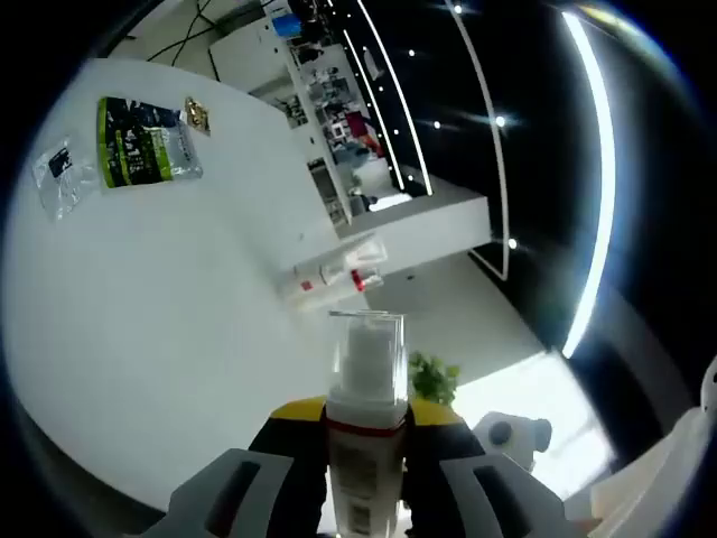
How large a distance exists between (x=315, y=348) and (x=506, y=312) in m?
3.159

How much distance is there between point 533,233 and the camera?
232.0 cm

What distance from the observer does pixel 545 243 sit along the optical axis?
2191 mm

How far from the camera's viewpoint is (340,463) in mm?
82

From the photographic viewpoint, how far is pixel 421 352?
2.862 meters

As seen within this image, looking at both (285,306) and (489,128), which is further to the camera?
(489,128)

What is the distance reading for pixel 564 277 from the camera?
2036 millimetres

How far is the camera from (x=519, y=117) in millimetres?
1610

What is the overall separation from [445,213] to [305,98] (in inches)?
86.94

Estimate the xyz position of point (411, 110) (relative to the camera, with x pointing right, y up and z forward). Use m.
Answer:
(0.826, 3.616, 3.633)

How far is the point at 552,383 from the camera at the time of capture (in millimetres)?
2005

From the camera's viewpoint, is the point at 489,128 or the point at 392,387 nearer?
the point at 392,387

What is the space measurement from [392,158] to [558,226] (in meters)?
4.625

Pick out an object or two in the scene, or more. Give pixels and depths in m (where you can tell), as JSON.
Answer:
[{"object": "white bench", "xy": [167, 304], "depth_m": 0.144}, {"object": "white clear-capped pump bottle", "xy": [364, 430]}]

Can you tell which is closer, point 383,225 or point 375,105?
point 383,225

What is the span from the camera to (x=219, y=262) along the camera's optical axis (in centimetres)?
23.3

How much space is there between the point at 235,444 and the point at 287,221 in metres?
0.471

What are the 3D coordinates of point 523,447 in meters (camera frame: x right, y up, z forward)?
(0.134, -0.135, 0.141)
